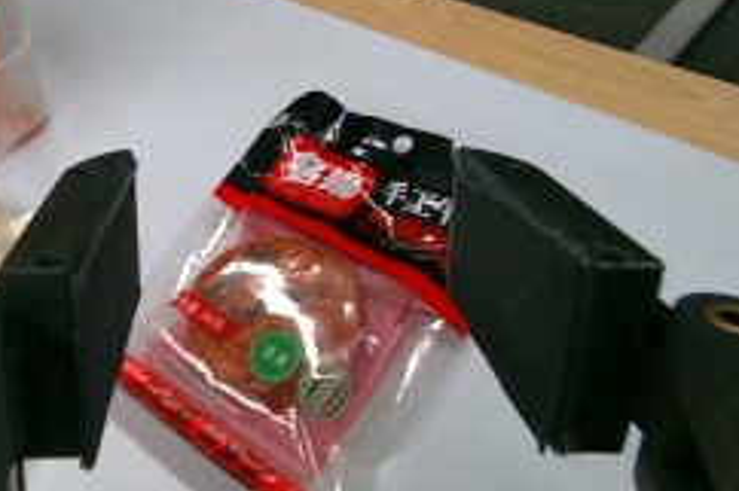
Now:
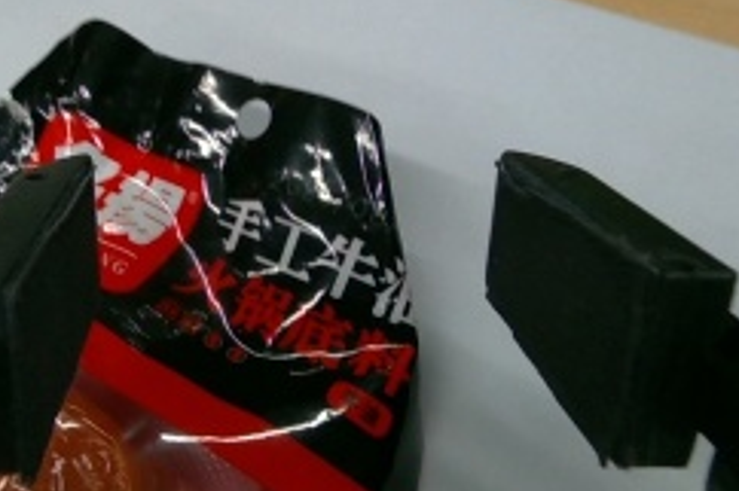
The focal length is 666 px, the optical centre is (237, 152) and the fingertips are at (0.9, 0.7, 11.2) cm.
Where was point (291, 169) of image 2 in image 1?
[422, 168]
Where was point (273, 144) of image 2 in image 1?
[413, 157]
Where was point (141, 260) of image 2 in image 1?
[345, 205]
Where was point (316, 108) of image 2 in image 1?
[436, 142]
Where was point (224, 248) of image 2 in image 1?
[385, 203]
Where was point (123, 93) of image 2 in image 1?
[332, 128]
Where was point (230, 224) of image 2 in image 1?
[389, 192]
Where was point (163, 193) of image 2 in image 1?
[353, 177]
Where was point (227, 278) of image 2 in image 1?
[389, 215]
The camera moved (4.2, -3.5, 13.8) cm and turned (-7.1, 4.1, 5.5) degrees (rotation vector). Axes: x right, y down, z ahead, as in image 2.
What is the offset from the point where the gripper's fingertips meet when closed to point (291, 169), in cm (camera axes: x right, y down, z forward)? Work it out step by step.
Match in image 1: (422, 168)
Lens distortion: small
Corrected for the turn = (422, 168) rotated by (7.1, -4.1, -5.5) degrees = (369, 70)
Disparity in y = 70 - 169 = -99 px
Pixels from centre = 70 - 152 = -82 px
Depth = (focal length * move down - pixels from centre * move ahead) / disparity = (666 * (-3.5) - (-82) * 13.8) / (-99) = (-2331 - (-1131.6)) / (-99) = -1199.4 / (-99) = 12.1 cm
Right of the camera = (x - centre x) * depth / focal length = (291 - 237) * 12.1 / 666 = 1.0 cm
Down from the camera = (y - centre y) * depth / focal length = (169 - 152) * 12.1 / 666 = 0.3 cm
From the fingertips = (right, down, depth) - fingertips = (1.0, 0.3, 12.1) - (0.9, 0.7, 11.2) = (0.1, -0.4, 0.9) cm
Between the fingers? maybe
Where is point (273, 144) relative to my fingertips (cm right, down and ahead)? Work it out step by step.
Match in image 1: (413, 157)
Lens distortion: small
Corrected for the turn = (413, 157) rotated by (7.1, -4.1, -5.5) degrees = (360, 60)
Disparity in x = 360 - 273 = 87 px
Pixels from centre = 360 - 237 = 123 px
Depth = (focal length * move right - pixels from centre * move ahead) / disparity = (666 * 4.2 - 123 * 13.8) / 87 = (2797.2 - 1697.4) / 87 = 1099.8 / 87 = 12.6 cm
Right of the camera = (x - centre x) * depth / focal length = (273 - 237) * 12.6 / 666 = 0.7 cm
Down from the camera = (y - centre y) * depth / focal length = (144 - 152) * 12.6 / 666 = -0.2 cm
From the fingertips = (right, down, depth) - fingertips = (0.7, -0.2, 12.6) - (0.9, 0.7, 11.2) = (-0.2, -0.9, 1.4) cm
Between the fingers? no
